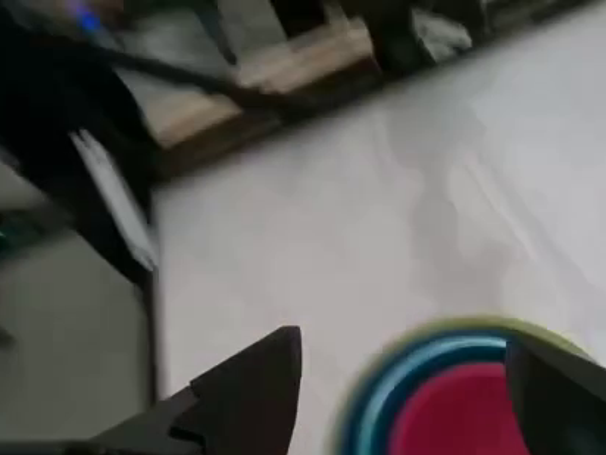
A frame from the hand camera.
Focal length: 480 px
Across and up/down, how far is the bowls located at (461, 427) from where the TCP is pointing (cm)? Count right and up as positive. +5, -15
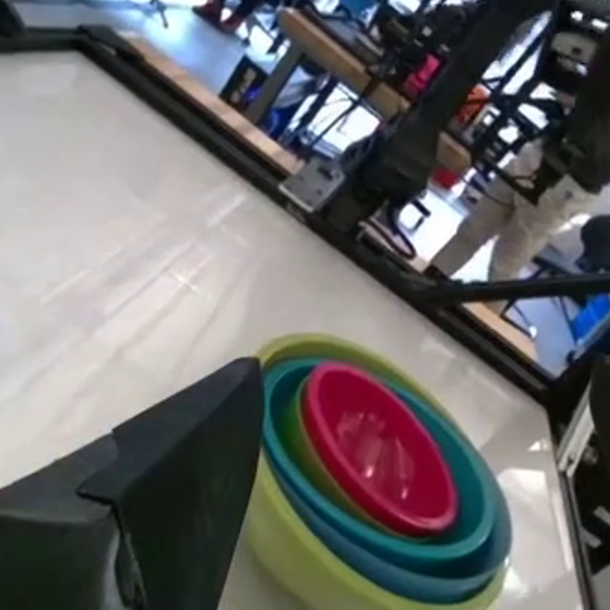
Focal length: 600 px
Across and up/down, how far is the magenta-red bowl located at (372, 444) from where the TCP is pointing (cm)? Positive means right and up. -1, -16
